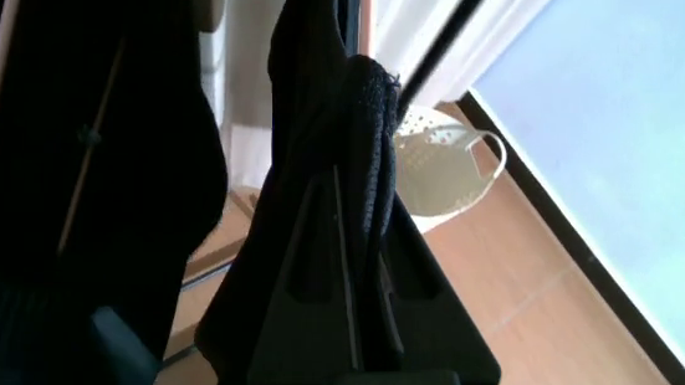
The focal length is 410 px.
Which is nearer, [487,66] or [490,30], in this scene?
[490,30]

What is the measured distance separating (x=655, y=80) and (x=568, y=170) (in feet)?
1.298

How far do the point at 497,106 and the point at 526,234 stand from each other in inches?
19.92

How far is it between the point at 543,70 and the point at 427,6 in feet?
2.227

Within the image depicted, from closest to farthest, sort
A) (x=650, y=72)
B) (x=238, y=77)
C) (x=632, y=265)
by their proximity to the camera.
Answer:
(x=238, y=77)
(x=650, y=72)
(x=632, y=265)

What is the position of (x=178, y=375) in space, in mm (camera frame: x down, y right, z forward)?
(502, -449, 1069)

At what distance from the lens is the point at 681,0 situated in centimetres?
106.6

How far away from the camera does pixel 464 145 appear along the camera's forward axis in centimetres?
130.7

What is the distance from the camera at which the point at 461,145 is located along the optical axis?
1314 mm

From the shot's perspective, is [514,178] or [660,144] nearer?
[660,144]

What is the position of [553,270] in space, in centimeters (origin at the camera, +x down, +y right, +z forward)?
(29.1, 78.6, 155.3)

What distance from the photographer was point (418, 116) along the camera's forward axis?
1.302 meters

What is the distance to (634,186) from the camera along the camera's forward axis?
1.329 meters

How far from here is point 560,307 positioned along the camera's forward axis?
1.489 meters

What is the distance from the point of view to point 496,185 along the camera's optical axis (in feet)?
5.418

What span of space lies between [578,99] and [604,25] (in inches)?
9.06

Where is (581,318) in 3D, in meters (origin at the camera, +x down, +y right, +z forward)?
(0.455, 0.854, 1.494)

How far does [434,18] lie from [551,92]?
655mm

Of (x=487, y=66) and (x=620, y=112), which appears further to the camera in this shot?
(x=487, y=66)

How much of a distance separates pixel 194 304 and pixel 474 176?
92.0cm

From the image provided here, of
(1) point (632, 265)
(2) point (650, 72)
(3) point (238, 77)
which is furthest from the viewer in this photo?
(1) point (632, 265)

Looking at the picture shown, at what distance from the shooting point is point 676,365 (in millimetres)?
1442

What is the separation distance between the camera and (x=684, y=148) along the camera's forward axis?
1185 millimetres
